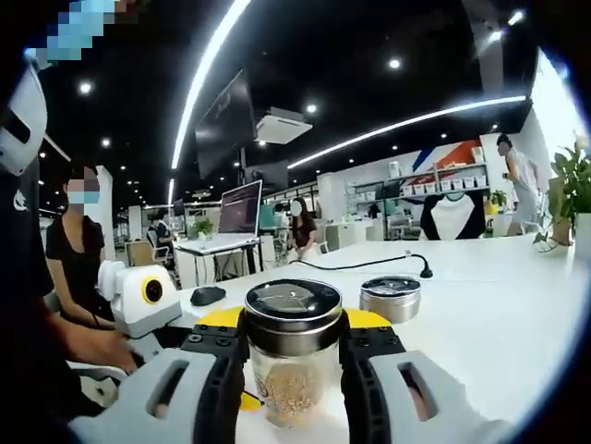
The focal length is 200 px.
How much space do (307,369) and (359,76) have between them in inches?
127.76

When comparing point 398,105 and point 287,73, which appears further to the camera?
point 398,105

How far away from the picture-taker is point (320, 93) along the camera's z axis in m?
2.700

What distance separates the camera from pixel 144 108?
2.050m

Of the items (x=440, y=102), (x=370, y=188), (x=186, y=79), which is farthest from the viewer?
(x=370, y=188)

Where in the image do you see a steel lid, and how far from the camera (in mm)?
(293,313), 85 mm

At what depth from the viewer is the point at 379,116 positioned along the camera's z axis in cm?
333.9

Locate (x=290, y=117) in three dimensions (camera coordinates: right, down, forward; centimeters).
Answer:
(-4.6, -169.6, 288.5)

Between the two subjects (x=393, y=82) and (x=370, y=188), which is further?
(x=370, y=188)

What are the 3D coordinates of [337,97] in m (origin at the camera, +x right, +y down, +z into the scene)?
(0.756, -2.124, 2.807)

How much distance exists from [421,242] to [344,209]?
16.204 ft

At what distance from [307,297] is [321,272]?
1.857 feet

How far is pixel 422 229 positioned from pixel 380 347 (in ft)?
4.130

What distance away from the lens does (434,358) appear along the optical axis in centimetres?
14.8

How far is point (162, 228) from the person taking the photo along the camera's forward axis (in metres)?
3.048

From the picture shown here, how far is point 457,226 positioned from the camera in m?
0.810

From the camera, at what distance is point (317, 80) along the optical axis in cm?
234.3

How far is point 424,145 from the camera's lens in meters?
4.159
